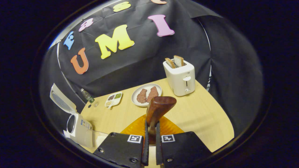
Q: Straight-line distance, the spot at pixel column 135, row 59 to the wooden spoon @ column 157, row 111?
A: around 629 mm
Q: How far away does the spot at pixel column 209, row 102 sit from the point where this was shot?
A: around 266 mm
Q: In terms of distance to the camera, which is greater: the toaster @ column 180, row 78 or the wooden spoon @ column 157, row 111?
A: the toaster
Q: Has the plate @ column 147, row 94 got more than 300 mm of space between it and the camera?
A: yes
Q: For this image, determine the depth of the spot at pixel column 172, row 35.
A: around 504 mm
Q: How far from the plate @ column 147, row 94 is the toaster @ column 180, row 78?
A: around 249 mm
